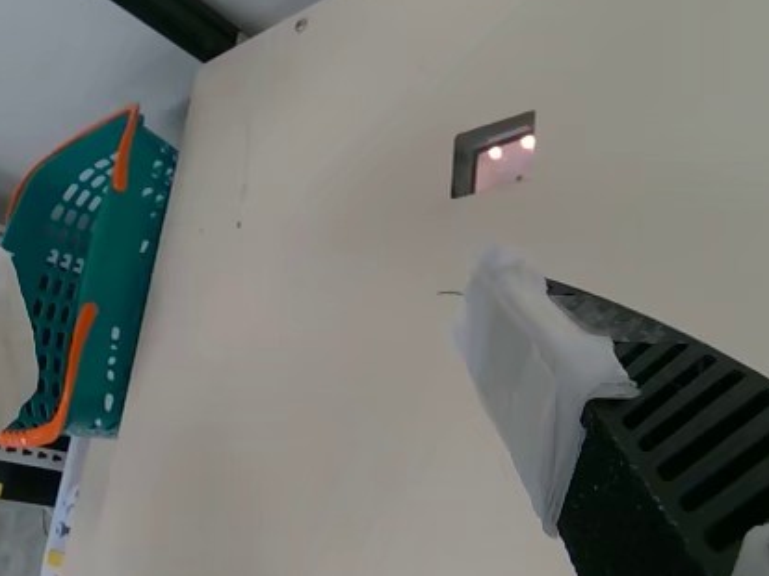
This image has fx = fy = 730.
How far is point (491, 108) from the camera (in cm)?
49.8
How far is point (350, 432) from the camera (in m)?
0.503
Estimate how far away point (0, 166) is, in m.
1.252
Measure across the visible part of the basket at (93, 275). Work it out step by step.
Real size: about 37.7 cm
Edge pixels: (36, 444), (107, 119)
Size in the image = sqrt((107 - 36)^2 + (444 - 119)^2) = 333 px
